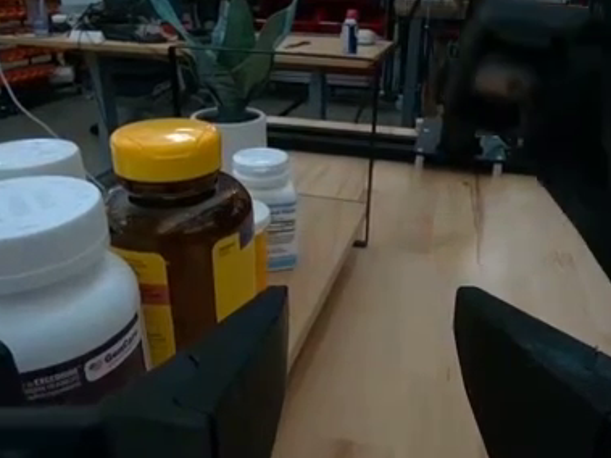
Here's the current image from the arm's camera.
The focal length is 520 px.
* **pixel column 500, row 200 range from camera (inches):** 25.1
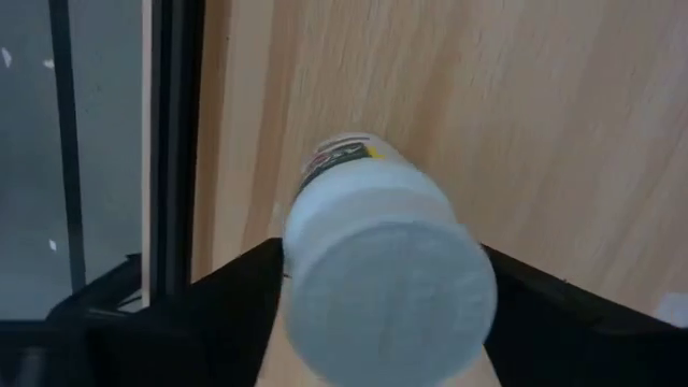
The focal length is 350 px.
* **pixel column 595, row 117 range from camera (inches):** 5.3
